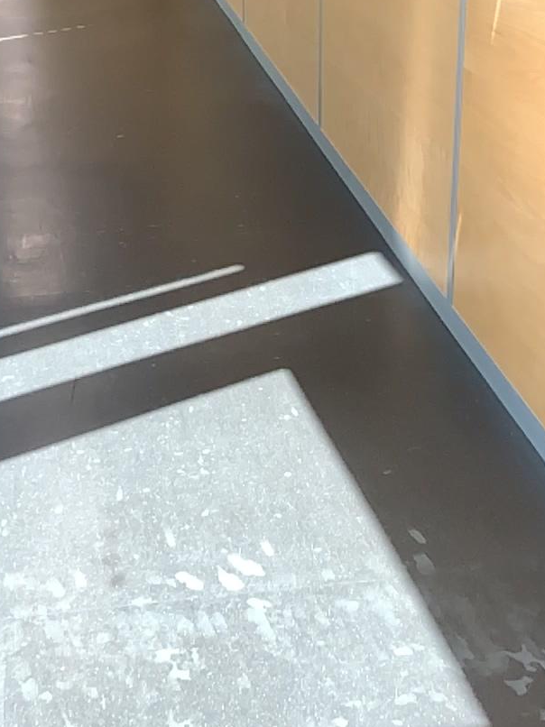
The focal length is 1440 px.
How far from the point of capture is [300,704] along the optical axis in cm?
261

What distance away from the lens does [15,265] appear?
4.44m

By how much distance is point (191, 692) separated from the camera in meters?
2.65

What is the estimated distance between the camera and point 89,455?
3466 millimetres

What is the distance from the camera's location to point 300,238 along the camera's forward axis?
467 centimetres

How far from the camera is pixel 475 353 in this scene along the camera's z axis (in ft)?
12.8

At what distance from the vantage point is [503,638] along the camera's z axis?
2806 mm

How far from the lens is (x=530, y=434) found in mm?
3530

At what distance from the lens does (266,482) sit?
11.0ft
